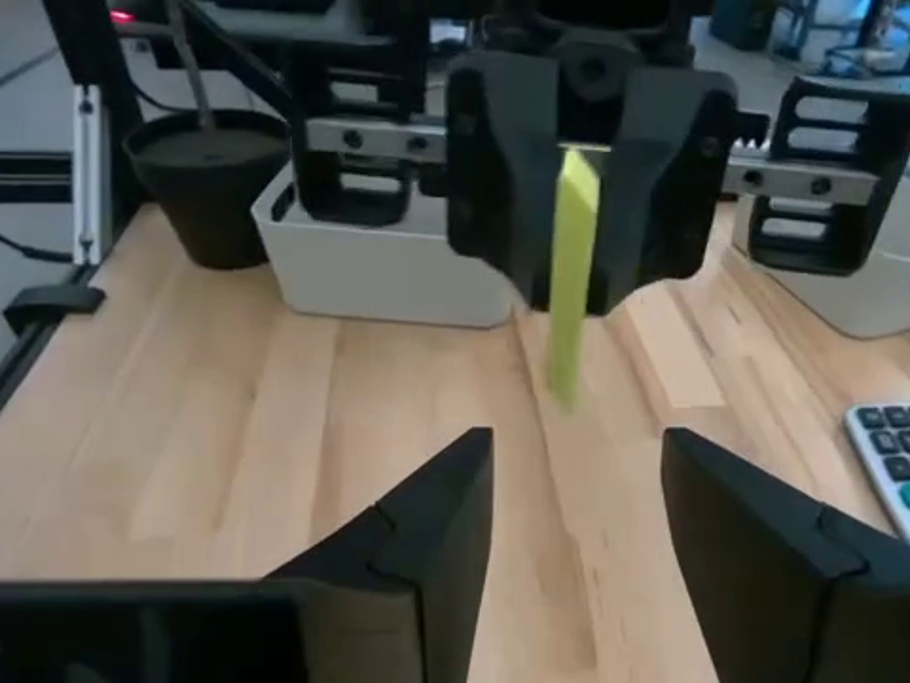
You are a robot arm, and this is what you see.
Along the approach direction, how far must the gripper still advance to reach the green eraser?
=> 11 millimetres.
Say the move that gets the fingers lined up with the green eraser.
(A) left 3 millimetres; up 44 millimetres
(B) left 3 millimetres; down 44 millimetres
=> (A)
